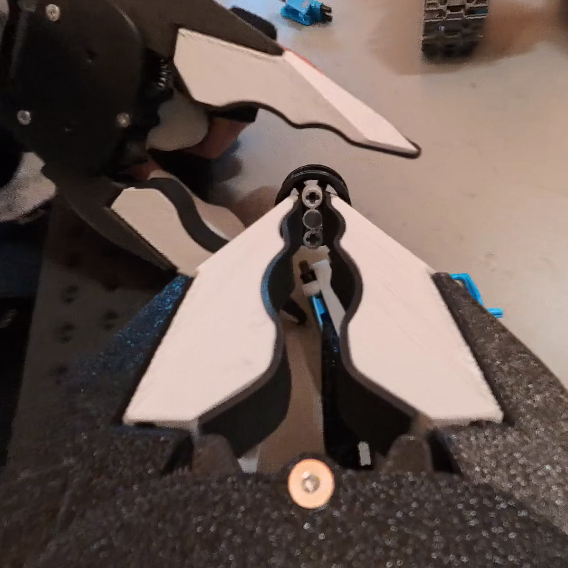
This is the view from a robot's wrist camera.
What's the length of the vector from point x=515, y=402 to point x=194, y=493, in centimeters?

approximately 5.3 centimeters

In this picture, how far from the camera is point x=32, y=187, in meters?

approximately 0.364 meters

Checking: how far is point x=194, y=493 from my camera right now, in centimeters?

approximately 5.5 centimeters

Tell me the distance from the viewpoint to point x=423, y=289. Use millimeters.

approximately 88 millimeters

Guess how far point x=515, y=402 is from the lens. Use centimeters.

approximately 6.5 centimeters

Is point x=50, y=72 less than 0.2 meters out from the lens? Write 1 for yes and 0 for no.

1

